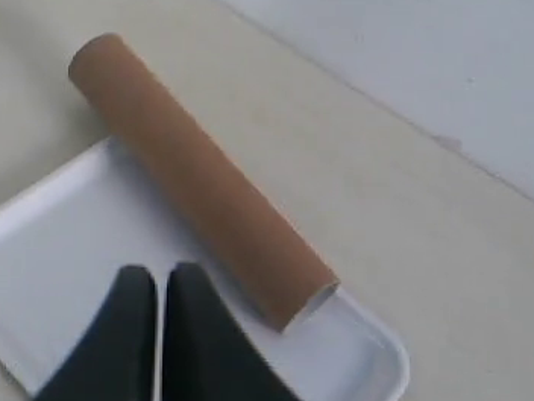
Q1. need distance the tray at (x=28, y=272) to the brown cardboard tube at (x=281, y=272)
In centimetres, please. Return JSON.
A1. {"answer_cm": 16.2}

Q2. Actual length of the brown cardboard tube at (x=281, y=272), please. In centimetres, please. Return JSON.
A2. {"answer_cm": 24.4}

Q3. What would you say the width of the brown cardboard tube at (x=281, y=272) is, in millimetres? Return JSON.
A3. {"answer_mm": 49}

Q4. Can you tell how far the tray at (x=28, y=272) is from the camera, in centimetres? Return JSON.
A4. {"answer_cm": 48.3}

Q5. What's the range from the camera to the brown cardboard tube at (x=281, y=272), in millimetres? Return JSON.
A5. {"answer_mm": 467}

